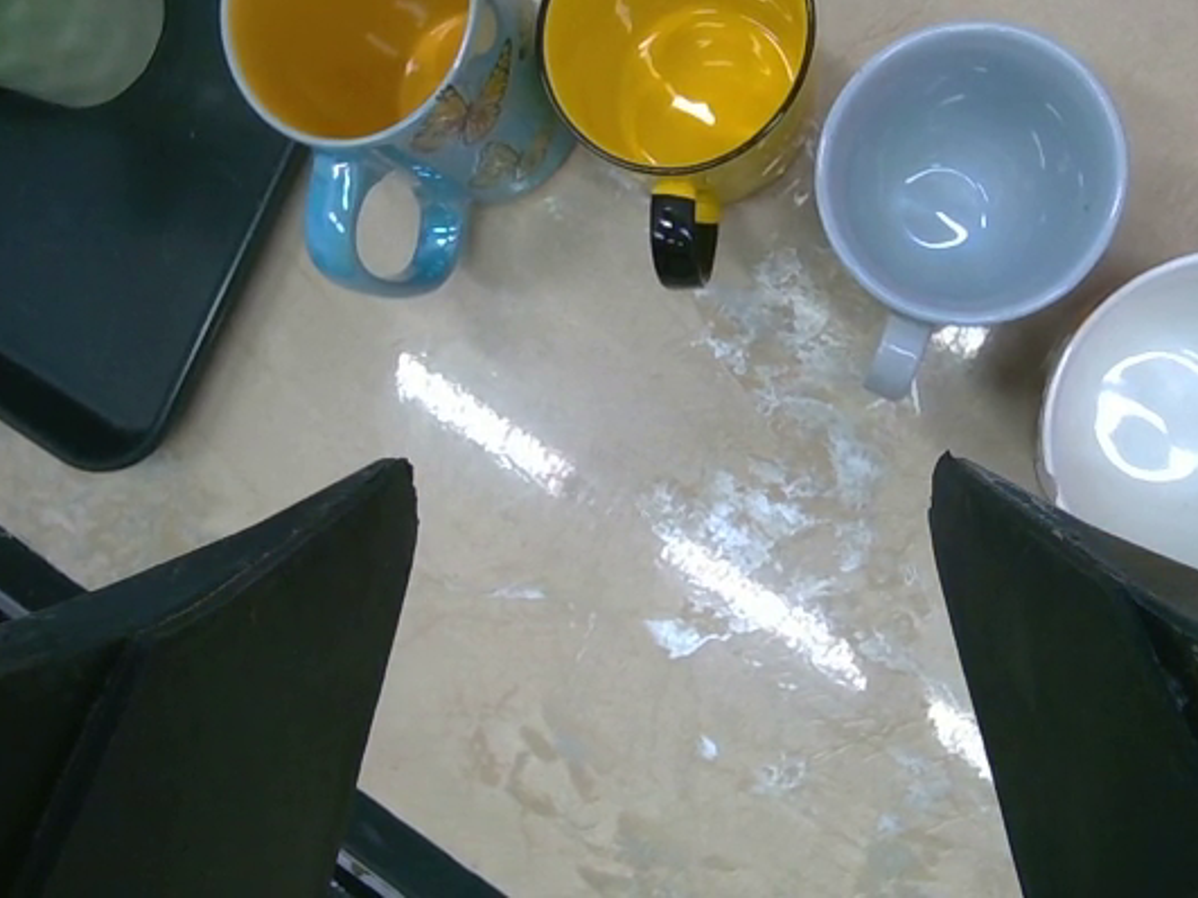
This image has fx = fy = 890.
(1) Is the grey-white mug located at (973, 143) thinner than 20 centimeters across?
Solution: Yes
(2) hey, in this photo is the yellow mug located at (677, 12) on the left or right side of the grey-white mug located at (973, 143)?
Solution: left
